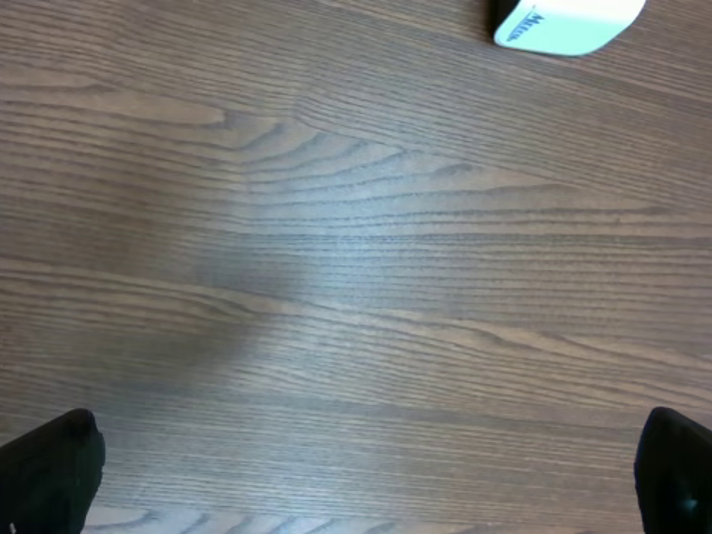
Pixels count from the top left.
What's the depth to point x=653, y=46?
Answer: It's roughly 40.7 cm from the lens.
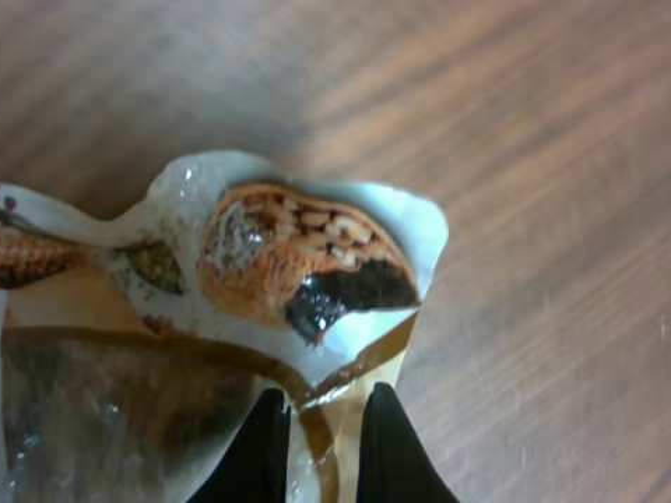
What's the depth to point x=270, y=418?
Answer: It's roughly 7.9 cm from the lens.
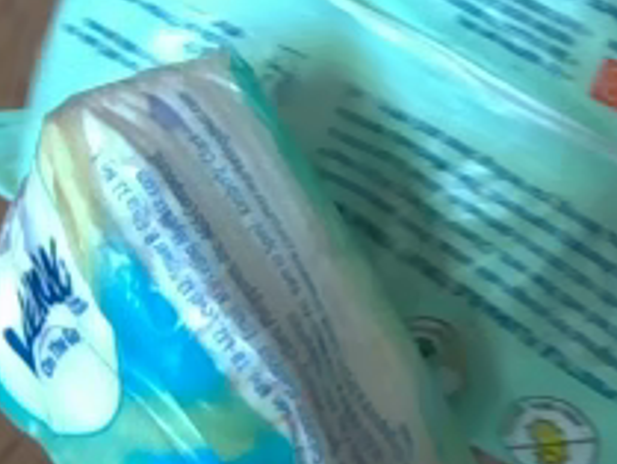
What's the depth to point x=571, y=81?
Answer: It's roughly 11.1 cm from the lens.
